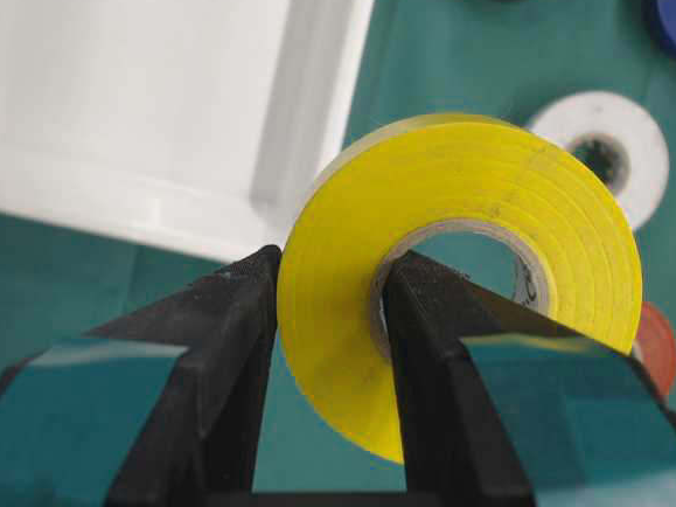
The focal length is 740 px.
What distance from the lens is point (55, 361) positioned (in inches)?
3.73

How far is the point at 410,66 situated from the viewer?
1.274 ft

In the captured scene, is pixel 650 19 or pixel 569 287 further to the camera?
pixel 650 19

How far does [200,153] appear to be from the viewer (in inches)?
15.33

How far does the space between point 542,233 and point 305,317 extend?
4.9 centimetres

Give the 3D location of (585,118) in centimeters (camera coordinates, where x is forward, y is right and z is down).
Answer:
(37.8, 12.5, -6.8)

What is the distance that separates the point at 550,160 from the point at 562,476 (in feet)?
0.248

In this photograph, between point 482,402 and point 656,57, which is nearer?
point 482,402

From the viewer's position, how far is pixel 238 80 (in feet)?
1.262

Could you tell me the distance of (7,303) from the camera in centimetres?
39.7

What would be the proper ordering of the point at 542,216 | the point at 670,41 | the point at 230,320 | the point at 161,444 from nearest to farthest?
the point at 161,444, the point at 230,320, the point at 542,216, the point at 670,41

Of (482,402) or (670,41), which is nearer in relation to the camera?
(482,402)

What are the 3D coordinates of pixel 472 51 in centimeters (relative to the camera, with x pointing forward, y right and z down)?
(38.8, 7.0, -10.5)

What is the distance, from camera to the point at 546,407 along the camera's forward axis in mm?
85

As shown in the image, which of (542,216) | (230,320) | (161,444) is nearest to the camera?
(161,444)

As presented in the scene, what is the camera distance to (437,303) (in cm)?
12.2

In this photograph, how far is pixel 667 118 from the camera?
15.62 inches

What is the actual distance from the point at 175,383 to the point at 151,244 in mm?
277

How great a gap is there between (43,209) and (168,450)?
31.0 cm

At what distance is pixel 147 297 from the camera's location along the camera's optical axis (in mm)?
401

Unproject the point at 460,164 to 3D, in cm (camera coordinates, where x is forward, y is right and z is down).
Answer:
(13.7, 2.2, -1.6)

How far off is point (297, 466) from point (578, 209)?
31.2 cm

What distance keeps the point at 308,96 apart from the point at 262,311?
25.9 centimetres
